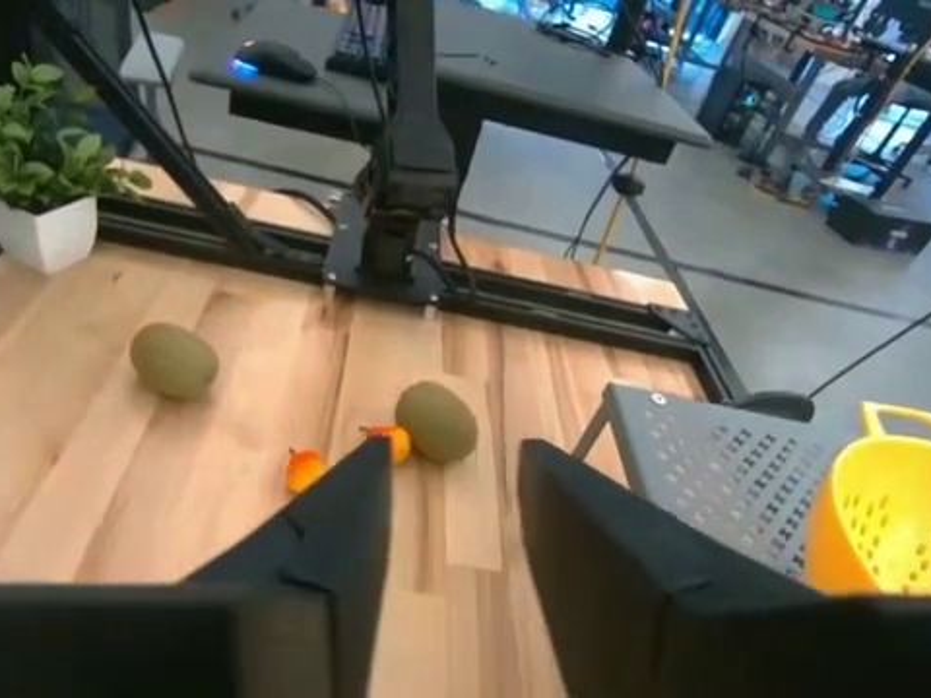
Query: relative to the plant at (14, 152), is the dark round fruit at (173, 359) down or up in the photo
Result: Down.
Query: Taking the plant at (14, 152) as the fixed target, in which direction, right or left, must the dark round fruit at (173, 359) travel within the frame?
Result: Left.
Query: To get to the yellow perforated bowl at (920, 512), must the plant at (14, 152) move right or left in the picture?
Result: Right.
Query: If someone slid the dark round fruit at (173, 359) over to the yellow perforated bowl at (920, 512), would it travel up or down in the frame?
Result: Down.
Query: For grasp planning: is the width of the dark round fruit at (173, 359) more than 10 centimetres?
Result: Nope.
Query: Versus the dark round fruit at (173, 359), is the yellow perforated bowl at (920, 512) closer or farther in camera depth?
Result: Closer.
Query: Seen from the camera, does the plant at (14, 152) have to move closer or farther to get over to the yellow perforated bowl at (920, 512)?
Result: Closer.
